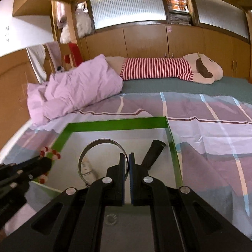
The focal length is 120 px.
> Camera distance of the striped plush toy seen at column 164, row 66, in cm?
76.4 centimeters.
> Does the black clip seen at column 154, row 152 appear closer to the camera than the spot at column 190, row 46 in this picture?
Yes.
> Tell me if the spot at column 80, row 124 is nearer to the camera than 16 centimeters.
No.
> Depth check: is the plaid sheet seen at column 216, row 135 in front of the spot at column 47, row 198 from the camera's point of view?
No.
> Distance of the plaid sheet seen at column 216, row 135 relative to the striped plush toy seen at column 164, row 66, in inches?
26.5 inches.
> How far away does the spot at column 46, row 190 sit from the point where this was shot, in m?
0.166 meters.
